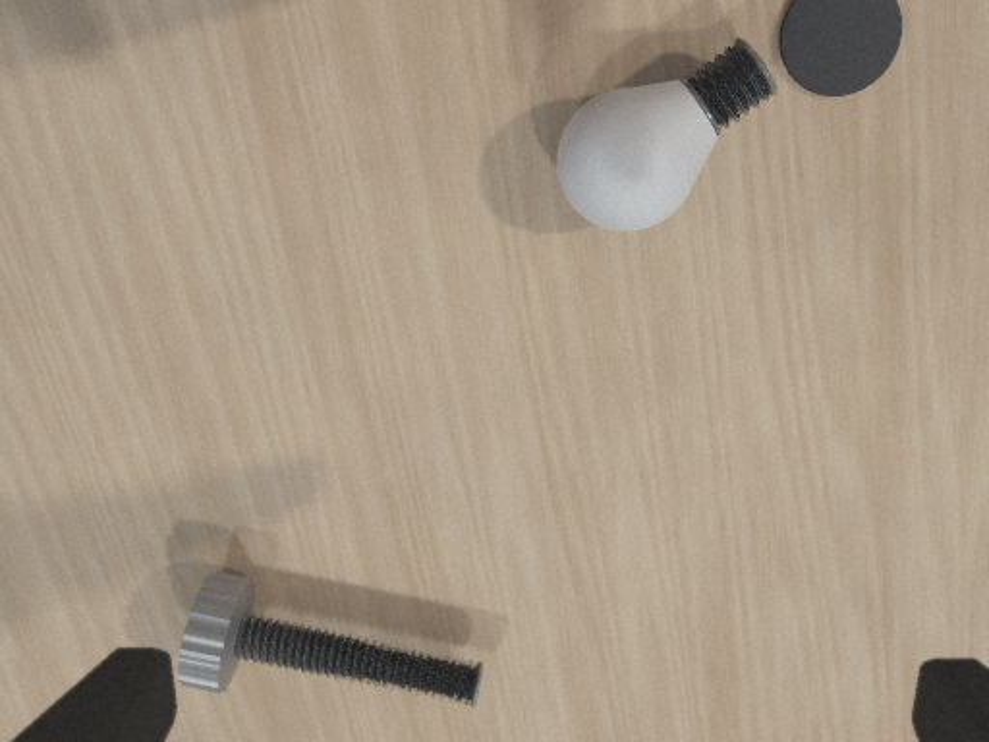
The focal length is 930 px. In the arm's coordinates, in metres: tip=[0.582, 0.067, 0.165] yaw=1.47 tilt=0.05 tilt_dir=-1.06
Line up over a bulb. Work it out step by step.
Bulb: at (655, 140)
Spot straight below the gripper: (548, 361)
Gap right in the picture ≈ 0.020 m
Gap up in the picture ≈ 0.054 m
Picture right, in the arm's axes = (cos(yaw), sin(yaw)) = (cos(1.47), sin(1.47)) = (0.101, 0.995)
Picture up, in the arm's axes = (-sin(yaw), cos(yaw)) = (-0.995, 0.101)
Move = gap right × picture right + gap up × picture up = 0.020 × (0.101, 0.995) + 0.054 × (-0.995, 0.101) = (-0.052, 0.025) m
Goal = tip + move = (0.582, 0.067) + (-0.052, 0.025) = (0.530, 0.092) m
Distance to move = √((-0.052)² + 0.025²) = 0.058 m
Already lined up (within 0.02 m)? 0.058 ≥ 0.02, so no
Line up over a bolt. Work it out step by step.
Bolt: at (282, 644)
Spot straight below the gripper: (548, 361)
Gap right in the picture ≈ -0.064 m
Gap up in the picture ≈ -0.070 m
Picture right, in the arm's axes = (cos(yaw), sin(yaw)) = (cos(1.47), sin(1.47)) = (0.101, 0.995)
Picture up, in the arm's axes = (-sin(yaw), cos(yaw)) = (-0.995, 0.101)
Move = gap right × picture right + gap up × picture up = -0.064 × (0.101, 0.995) + (-0.070) × (-0.995, 0.101) = (0.063, -0.071) m
Goal = tip + move = (0.582, 0.067) + (0.063, -0.071) = (0.645, -0.004) m
Distance to move = √(0.063² + (-0.071)²) = 0.095 m
Already lined up (within 0.02 m)? 0.095 ≥ 0.02, so no
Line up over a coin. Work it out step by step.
Coin: at (839, 43)
Spot straight below the gripper: (548, 361)
Gap right in the picture ≈ 0.059 m
Gap up in the picture ≈ 0.071 m
Picture right, in the arm's axes = (cos(yaw), sin(yaw)) = (cos(1.47), sin(1.47)) = (0.101, 0.995)
Picture up, in the arm's axes = (-sin(yaw), cos(yaw)) = (-0.995, 0.101)
Move = gap right × picture right + gap up × picture up = 0.059 × (0.101, 0.995) + 0.071 × (-0.995, 0.101) = (-0.065, 0.066) m
Goal = tip + move = (0.582, 0.067) + (-0.065, 0.066) = (0.517, 0.133) m
Distance to move = √((-0.065)² + 0.066²) = 0.093 m
Already lined up (within 0.02 m)? 0.093 ≥ 0.02, so no
